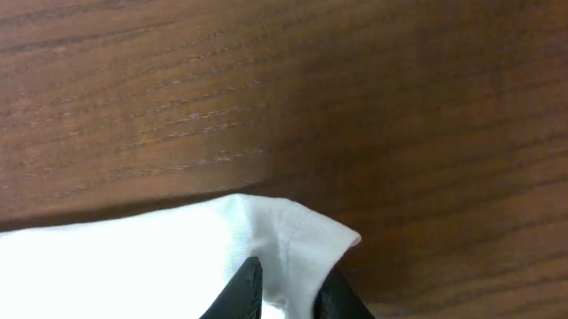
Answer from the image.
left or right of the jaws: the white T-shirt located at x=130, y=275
left
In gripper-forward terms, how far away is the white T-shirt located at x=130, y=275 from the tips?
approx. 12 mm
